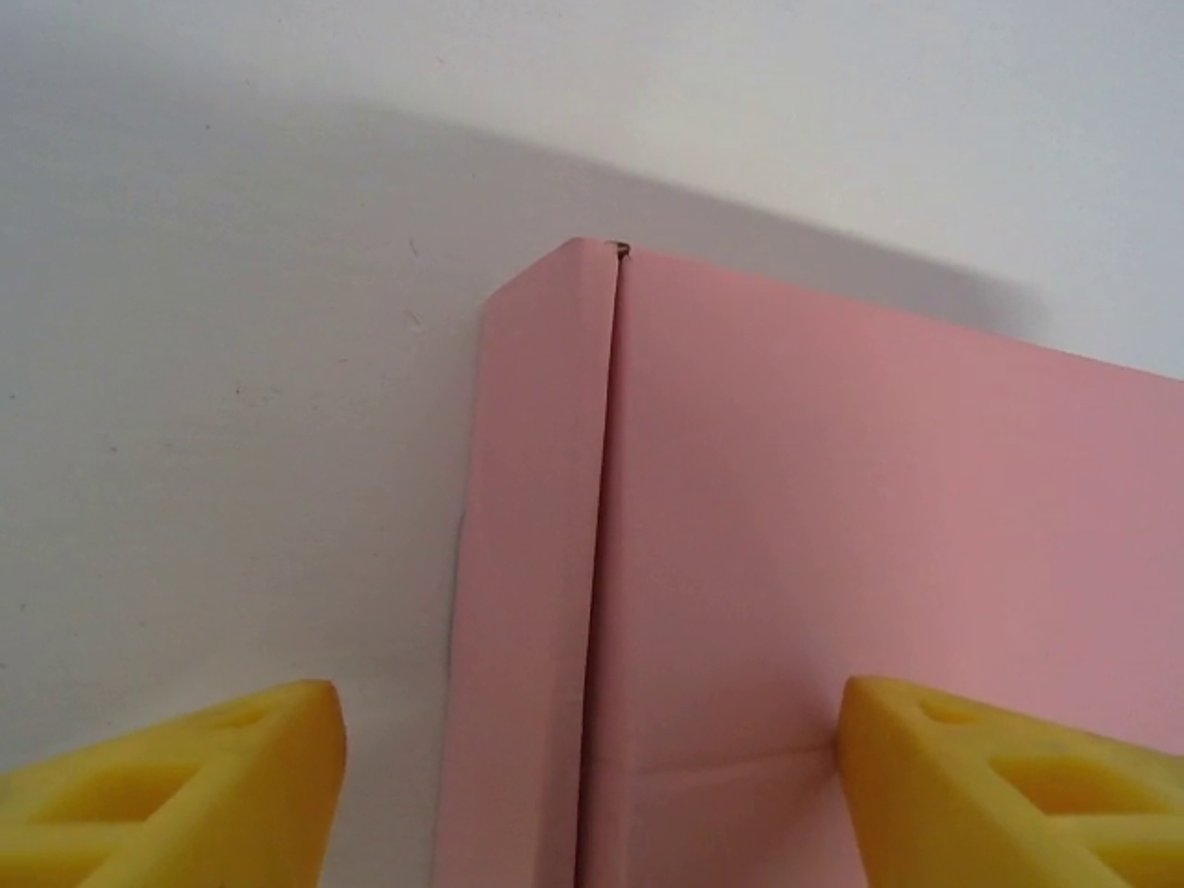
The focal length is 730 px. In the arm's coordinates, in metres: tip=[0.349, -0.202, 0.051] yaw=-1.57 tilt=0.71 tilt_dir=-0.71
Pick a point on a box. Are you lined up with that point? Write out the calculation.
Box: pixel (753, 491)
Spot straight below the gripper: (599, 713)
Offset right in the image ≈ 0.016 m
Offset up in the image ≈ 0.028 m
Image right, in the arm's axes = (cos(yaw), sin(yaw)) = (cos(-1.57), sin(-1.57)) = (0.001, -1.000)
Image up, in the arm's axes = (-sin(yaw), cos(yaw)) = (1.000, 0.001)
Move = offset right × image right + offset up × image up = 0.016 × (0.001, -1.000) + 0.028 × (1.000, 0.001) = (0.028, -0.016) m
Goal = tip + move = (0.349, -0.202) + (0.028, -0.016) = (0.377, -0.218) m
Length of the move = √(0.028² + (-0.016)²) = 0.032 m
Lined up (within 0.02 m)? 0.032 ≥ 0.02, so no
